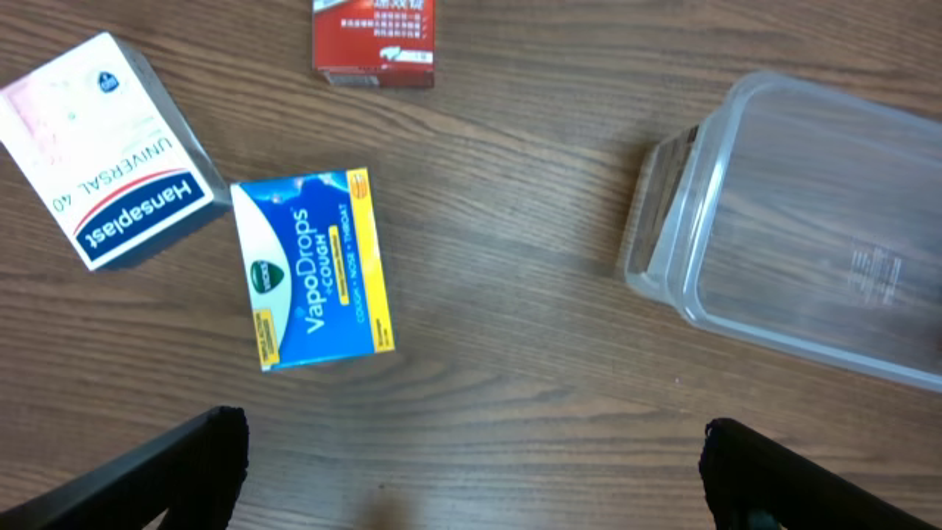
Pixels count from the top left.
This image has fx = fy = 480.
To land the fingertips on the white Hansaplast box at (96, 134), translate the gripper 21 centimetres left, 2 centimetres up and 19 centimetres forward.
In the gripper's camera frame, the direction toward the red box at (374, 34) is up.
The gap between the jaw tips and the blue-yellow box at (309, 240) is about 21 centimetres.
For the fingertips to be even with the red box at (374, 34), the arm must advance 24 centimetres.
